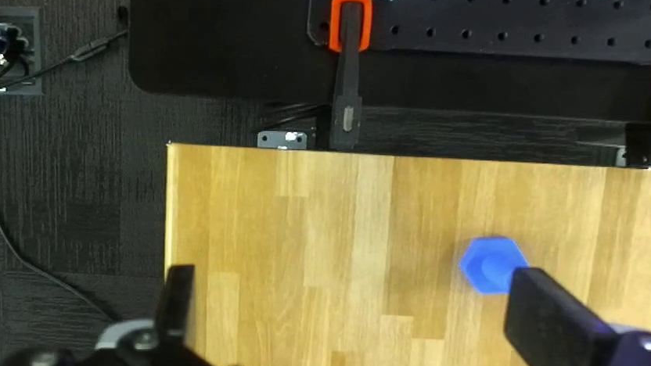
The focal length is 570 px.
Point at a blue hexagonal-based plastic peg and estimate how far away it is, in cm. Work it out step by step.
Pixel: (493, 258)
Endpoints: (474, 288), (510, 239)
Span in the image = sqrt((510 - 474)**2 + (288 - 239)**2) = 61 px
Actual span ~ 4.8 cm
Distance from the camera = focal length * actual span / span in the image = 570 * 4.8 / 61 = 44.9 cm
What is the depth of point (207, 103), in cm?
121.5
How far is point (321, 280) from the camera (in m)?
0.49
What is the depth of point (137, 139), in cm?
124.1
